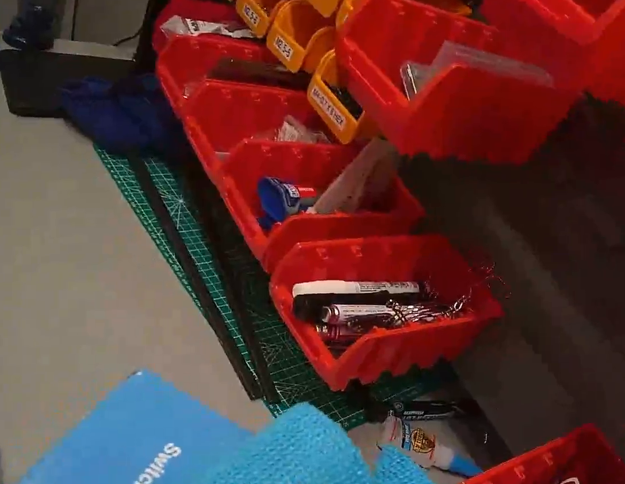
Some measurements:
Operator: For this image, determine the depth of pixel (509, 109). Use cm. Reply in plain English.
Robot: Pixel (509, 109) lies at roughly 39.4cm from the camera.
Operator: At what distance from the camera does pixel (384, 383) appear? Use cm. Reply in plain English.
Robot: In this image, the depth of pixel (384, 383) is roughly 54.5cm.
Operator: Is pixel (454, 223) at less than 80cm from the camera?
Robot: Yes.
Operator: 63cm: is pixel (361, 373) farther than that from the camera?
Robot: No.
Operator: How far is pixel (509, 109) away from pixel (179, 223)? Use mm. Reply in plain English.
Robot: Measured point to point, pixel (509, 109) and pixel (179, 223) are 383mm apart.
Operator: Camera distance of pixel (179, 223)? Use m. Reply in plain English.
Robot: From the lens, pixel (179, 223) is about 0.643m away.
